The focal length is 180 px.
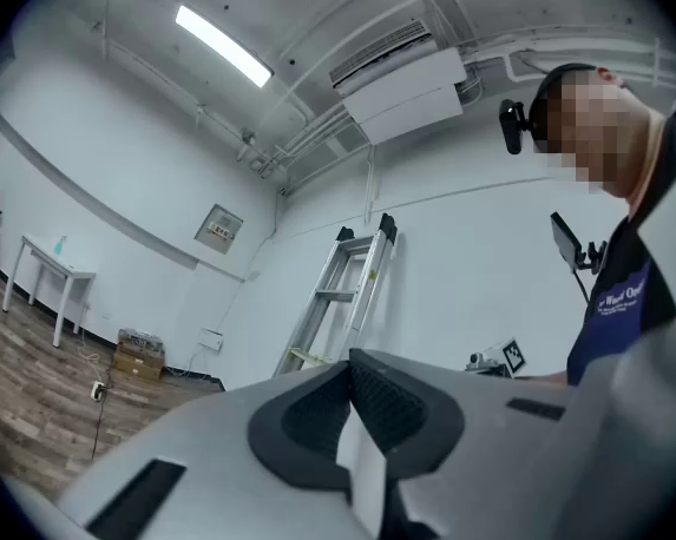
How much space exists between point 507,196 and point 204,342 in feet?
10.633

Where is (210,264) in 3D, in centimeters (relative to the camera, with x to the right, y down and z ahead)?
(-164.2, -5.5, 203.8)

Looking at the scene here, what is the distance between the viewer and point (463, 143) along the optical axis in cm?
108.7

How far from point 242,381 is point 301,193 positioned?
257.2 cm

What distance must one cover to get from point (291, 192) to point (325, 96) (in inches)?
62.81

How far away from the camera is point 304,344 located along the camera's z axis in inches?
39.15

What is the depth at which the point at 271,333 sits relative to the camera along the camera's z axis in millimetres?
1550

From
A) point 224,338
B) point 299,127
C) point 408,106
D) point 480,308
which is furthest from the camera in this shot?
point 224,338

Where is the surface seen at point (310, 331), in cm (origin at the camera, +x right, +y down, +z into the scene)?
(-16.2, 36.9, 102.9)

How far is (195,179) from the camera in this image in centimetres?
183.7

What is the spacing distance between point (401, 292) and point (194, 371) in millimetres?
2663

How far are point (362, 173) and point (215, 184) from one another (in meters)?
1.985

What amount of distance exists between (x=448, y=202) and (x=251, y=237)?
2463mm

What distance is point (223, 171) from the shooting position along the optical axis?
6.918 ft

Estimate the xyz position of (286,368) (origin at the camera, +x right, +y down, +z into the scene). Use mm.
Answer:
(-285, 540, 896)

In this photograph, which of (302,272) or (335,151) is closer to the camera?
(302,272)

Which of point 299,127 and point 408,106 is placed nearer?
point 408,106

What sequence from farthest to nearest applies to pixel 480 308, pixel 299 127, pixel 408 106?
pixel 299 127 → pixel 408 106 → pixel 480 308

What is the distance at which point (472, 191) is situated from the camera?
902 millimetres

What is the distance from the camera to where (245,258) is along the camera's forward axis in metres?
2.387

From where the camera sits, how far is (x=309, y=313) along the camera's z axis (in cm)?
103.0

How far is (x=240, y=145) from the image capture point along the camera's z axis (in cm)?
208.3
